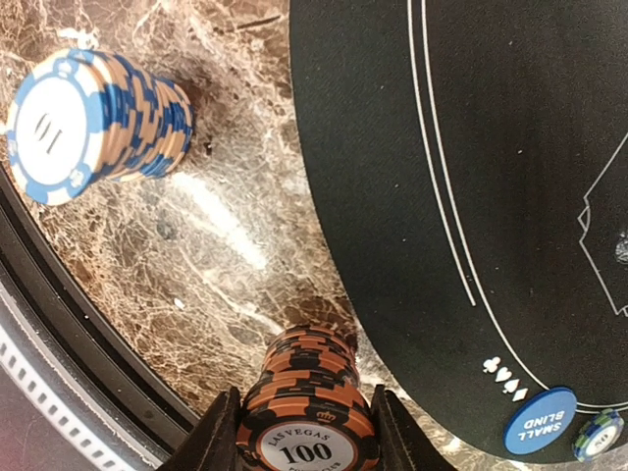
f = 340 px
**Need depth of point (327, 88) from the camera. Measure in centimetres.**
Close to 11.2 cm.

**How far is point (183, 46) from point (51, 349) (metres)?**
Roughly 0.179 m in a straight line.

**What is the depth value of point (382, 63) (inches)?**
Close to 4.3 in.

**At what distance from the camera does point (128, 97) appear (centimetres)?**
It's 7.3 cm away.

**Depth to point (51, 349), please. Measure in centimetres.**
Its depth is about 15.1 cm.

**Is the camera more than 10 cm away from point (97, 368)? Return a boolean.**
True

